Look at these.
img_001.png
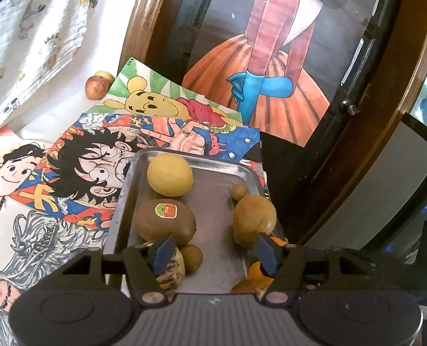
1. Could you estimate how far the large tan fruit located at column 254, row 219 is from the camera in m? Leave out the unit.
0.228
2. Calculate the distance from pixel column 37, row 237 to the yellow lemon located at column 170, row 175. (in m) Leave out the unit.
0.177
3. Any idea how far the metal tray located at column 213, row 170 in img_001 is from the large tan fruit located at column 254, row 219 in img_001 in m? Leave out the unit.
0.145
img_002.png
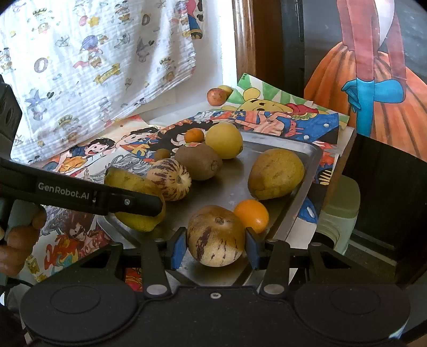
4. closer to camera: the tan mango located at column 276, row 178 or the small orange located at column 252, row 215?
small orange
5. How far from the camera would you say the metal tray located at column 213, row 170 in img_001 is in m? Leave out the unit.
0.354
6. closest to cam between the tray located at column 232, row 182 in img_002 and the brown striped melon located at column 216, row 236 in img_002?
brown striped melon
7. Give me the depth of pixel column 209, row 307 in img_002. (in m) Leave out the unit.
0.049
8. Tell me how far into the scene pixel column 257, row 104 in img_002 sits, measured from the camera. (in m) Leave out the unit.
0.573
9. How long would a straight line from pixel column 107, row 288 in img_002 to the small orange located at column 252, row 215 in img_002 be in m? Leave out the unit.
0.137
